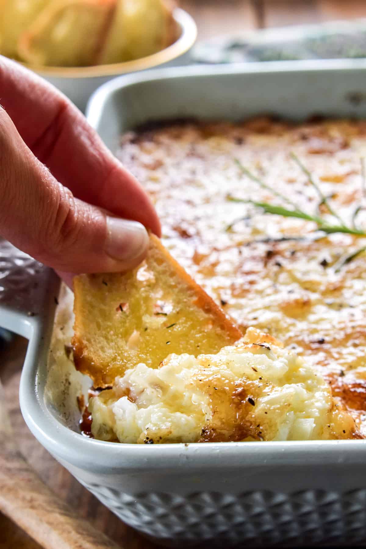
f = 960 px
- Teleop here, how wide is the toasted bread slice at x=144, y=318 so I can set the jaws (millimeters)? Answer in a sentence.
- A grasp on the toasted bread slice at x=144, y=318 requires a jaw opening of about 44 mm.
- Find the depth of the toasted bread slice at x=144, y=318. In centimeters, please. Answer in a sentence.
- In camera coordinates, the toasted bread slice at x=144, y=318 has a depth of 29.8 cm.
